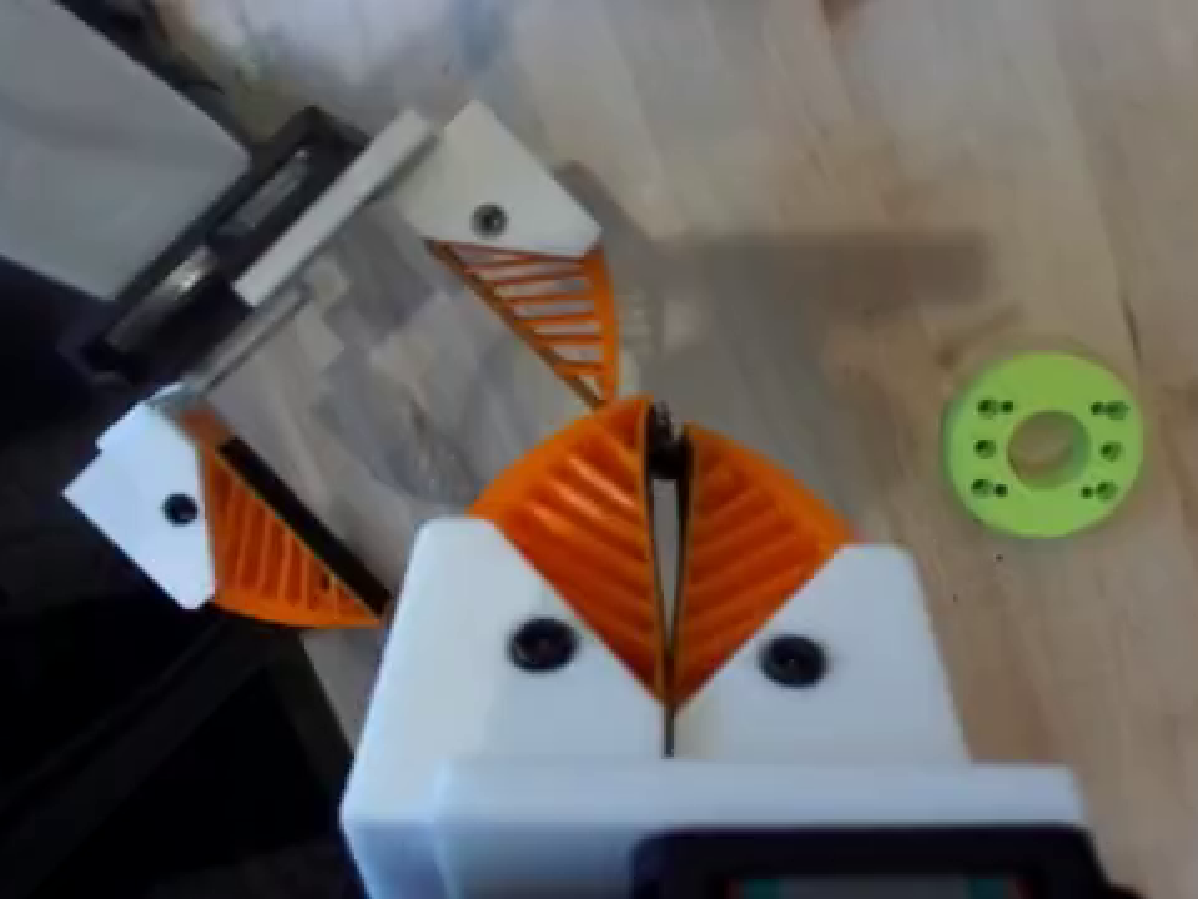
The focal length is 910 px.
Is the green disc more than 9 inches in width?
=> No.
What's the distance from my viewpoint to the green disc? A rough figure will do.
=> I'd estimate 17 inches.
